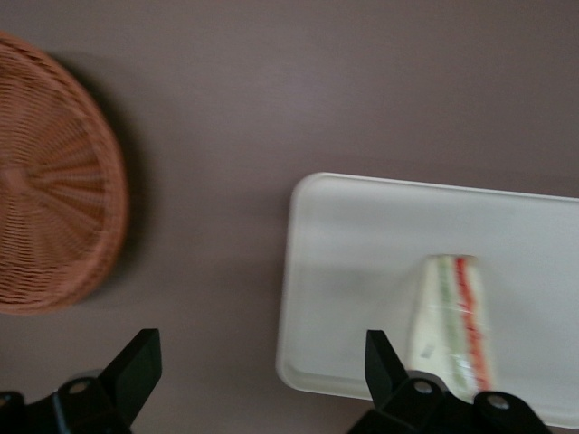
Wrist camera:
the round reddish-brown basket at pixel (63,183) lateral position vs fingertips: Left: 24.0 cm
fingertips to the round reddish-brown basket along approach axis: 23.8 cm
Image-frame vertical shift to point the jaws at the round reddish-brown basket: Up
